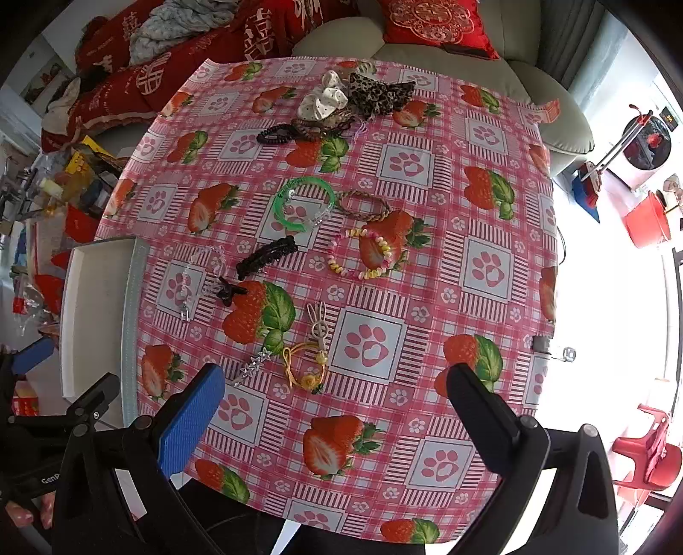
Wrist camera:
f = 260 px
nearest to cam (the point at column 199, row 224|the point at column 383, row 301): The point at column 383, row 301
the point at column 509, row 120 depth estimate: 335 millimetres
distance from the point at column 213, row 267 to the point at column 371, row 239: 204 millimetres
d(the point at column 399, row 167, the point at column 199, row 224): 292 millimetres
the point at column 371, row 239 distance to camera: 305 millimetres
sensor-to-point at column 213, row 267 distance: 316 millimetres
